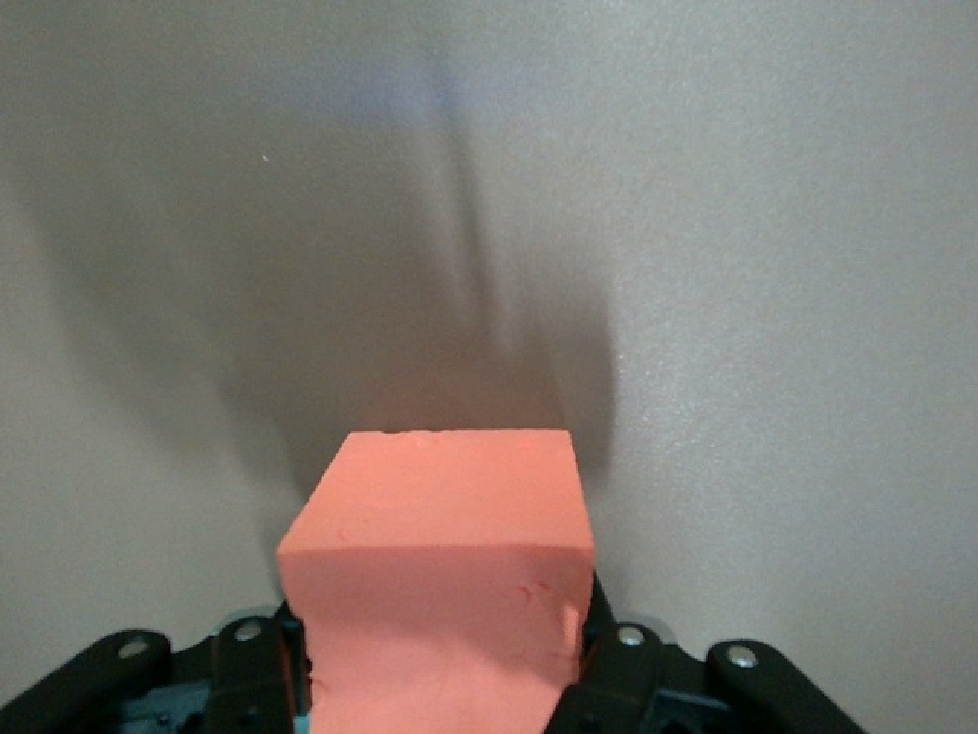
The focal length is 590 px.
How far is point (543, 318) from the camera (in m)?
0.156
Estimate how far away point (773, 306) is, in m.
0.153
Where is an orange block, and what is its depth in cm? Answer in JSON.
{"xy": [436, 557], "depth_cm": 10.9}
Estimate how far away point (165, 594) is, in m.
0.187
